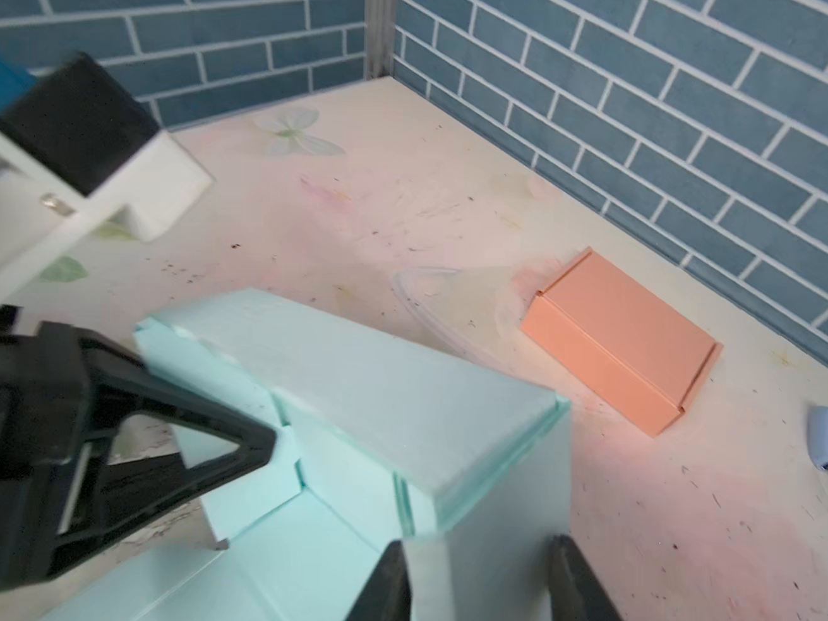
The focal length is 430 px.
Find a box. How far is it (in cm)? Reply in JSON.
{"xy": [630, 347], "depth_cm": 37.0}
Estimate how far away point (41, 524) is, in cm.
12.0
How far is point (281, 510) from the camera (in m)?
0.224
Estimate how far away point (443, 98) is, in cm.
69.0
